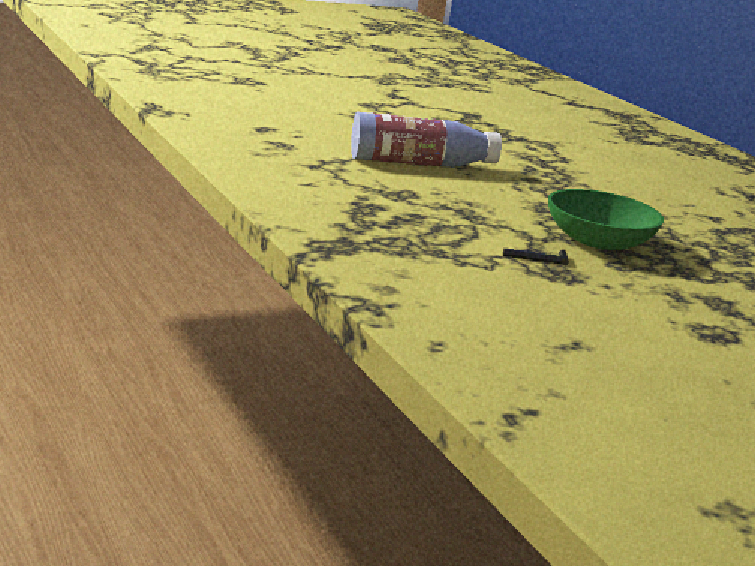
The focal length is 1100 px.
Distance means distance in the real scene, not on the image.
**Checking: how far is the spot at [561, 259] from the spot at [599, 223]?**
4.7 centimeters

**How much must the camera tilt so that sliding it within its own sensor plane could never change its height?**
68 degrees

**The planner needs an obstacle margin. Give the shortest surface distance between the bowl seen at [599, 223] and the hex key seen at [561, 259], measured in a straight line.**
2.2 centimeters

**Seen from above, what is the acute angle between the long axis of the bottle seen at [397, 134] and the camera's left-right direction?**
9 degrees

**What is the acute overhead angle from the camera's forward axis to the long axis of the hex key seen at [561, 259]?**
89 degrees

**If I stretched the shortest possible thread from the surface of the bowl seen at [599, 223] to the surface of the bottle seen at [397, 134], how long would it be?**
12.5 centimeters

